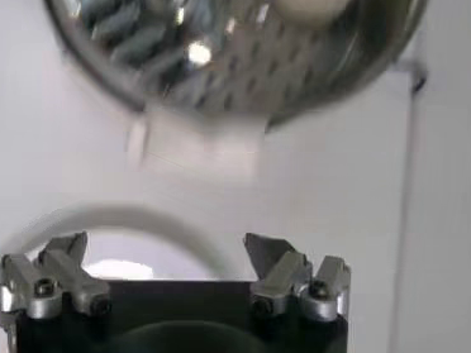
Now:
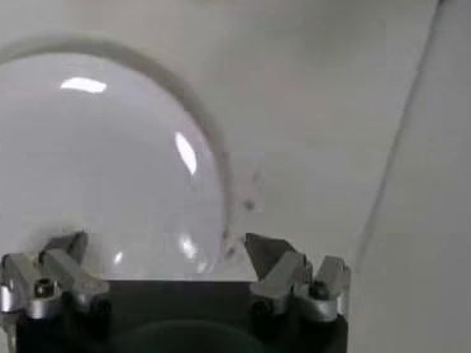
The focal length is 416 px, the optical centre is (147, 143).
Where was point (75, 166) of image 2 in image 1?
hidden
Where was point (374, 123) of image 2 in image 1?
[375, 225]
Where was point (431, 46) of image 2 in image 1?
[412, 141]
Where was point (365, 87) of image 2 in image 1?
[360, 194]
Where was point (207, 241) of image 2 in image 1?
out of view
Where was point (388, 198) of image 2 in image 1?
[405, 295]
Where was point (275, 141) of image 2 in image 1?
hidden
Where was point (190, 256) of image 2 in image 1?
out of view
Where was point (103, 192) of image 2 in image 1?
hidden
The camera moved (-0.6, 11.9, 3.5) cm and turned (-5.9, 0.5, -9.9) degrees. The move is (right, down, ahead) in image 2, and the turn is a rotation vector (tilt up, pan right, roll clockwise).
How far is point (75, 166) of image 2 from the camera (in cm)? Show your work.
In image 1: hidden, so can't triangulate
Depth: about 41.9 cm
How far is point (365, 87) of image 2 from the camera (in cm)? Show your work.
In image 1: (360, 194)
Lens distortion: small
Without the rotation = (360, 194) rotated by (5.9, -0.5, 9.9) degrees = (345, 186)
Disparity in y = 186 - 87 = 99 px
Pixels from centre = 186 - 143 = 43 px
Depth = (focal length * move down - pixels from centre * move ahead) / disparity = (416 * 11.9 - 43 * 3.5) / 99 = (4950.4 - 150.5) / 99 = 4799.9 / 99 = 48.5 cm
